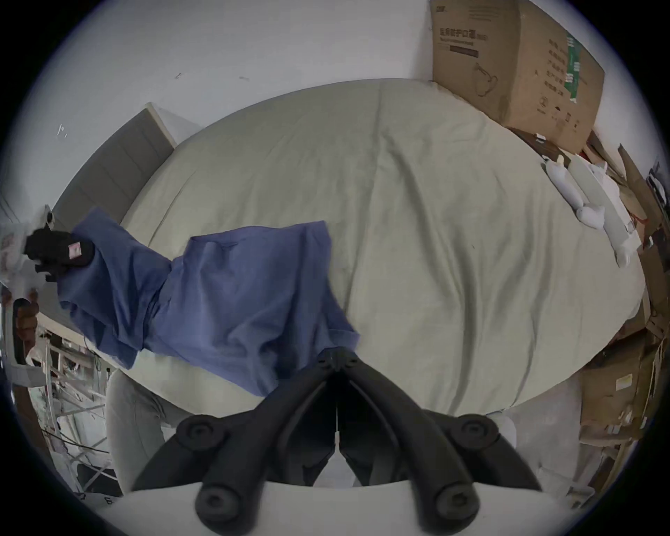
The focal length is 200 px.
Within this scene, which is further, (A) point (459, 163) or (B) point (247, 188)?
(B) point (247, 188)

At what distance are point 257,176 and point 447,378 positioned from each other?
1.328 feet

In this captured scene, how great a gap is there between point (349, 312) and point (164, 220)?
47.5 centimetres

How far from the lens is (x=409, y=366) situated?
15.2cm

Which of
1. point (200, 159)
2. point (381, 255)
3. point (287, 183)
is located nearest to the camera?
point (381, 255)

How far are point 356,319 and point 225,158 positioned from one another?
50.2cm

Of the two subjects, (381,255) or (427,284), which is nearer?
(427,284)

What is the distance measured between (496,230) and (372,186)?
6.92 inches

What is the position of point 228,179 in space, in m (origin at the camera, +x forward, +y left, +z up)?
(0.346, 0.221, 0.184)

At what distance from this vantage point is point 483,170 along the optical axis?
244 millimetres

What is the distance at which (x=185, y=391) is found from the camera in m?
0.175

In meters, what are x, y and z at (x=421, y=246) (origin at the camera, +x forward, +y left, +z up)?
(0.200, -0.093, 0.024)

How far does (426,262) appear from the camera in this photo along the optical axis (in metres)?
0.191

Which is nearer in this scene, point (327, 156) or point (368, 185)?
point (368, 185)

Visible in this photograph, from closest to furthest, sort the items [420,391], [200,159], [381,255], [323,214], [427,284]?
1. [420,391]
2. [427,284]
3. [381,255]
4. [323,214]
5. [200,159]

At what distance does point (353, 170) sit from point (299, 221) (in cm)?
12.0

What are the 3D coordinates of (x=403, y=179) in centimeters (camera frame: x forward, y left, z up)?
(25.1, -9.7, 12.5)

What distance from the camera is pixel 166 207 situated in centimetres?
37.5

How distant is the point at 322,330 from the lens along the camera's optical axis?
172mm

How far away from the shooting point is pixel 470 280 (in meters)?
0.173

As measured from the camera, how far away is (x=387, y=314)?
17.6 cm

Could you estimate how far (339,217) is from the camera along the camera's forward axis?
23.7cm

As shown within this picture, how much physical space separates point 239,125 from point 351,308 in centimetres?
76.0
